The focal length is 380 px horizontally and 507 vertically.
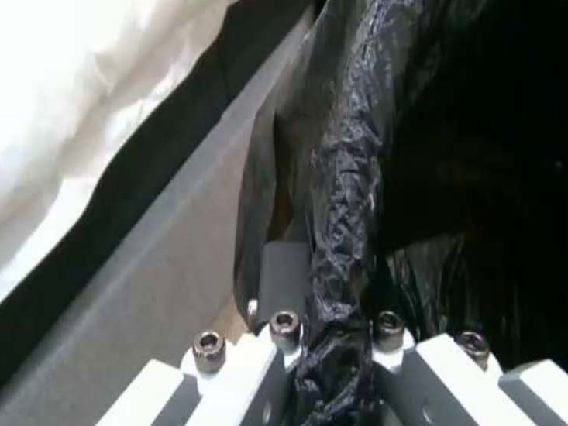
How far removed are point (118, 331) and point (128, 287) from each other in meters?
0.036

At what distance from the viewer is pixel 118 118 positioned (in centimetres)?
34.5

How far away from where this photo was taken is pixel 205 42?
459mm

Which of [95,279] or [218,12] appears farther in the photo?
[218,12]

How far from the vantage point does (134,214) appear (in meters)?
0.421

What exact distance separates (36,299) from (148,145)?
16.6 cm

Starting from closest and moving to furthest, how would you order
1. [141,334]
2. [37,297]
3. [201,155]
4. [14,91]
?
[14,91]
[37,297]
[141,334]
[201,155]

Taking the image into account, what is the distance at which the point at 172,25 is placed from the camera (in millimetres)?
377

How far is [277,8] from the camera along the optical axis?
706 mm

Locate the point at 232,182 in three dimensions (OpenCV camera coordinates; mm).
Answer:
(-75, -34, 563)

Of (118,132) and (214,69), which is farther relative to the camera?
(214,69)

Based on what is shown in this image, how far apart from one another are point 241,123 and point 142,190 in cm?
20.3

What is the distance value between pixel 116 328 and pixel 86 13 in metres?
0.232

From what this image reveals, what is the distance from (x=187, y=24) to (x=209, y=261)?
9.21 inches

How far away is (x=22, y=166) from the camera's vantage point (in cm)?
23.5

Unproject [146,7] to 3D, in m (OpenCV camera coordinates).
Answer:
(-0.121, -0.136, 0.338)

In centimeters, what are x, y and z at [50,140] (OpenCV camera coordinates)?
(-15.6, -3.6, 25.4)

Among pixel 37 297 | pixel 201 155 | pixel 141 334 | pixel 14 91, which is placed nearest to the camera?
pixel 14 91

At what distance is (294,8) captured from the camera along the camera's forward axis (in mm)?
779

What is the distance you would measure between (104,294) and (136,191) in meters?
0.091

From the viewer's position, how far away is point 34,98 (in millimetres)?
239

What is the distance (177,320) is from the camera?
0.480 m

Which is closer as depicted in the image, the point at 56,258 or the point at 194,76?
the point at 56,258
